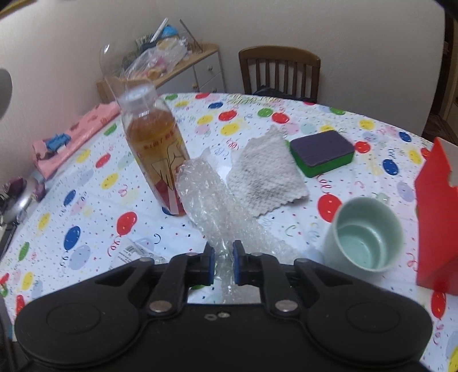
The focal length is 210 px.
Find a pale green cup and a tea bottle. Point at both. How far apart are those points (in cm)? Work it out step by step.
Pale green cup: pixel (363, 232), depth ~ 22.2 cm
Tea bottle: pixel (154, 151), depth ~ 23.0 cm
Gap across the image ~ 27.0 cm
Depth gap = 23.0 - 22.2 = 0.8 cm
Total distance = sqrt(gap across the image**2 + depth gap**2) = sqrt(27.0**2 + 0.8**2) = 27.0 cm
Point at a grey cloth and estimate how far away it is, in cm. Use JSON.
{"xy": [266, 174], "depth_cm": 29.7}
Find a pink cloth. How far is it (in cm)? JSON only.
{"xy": [73, 136], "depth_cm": 60.0}
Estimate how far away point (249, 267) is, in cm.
9.5
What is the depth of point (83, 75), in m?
0.667
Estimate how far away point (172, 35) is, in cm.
87.9
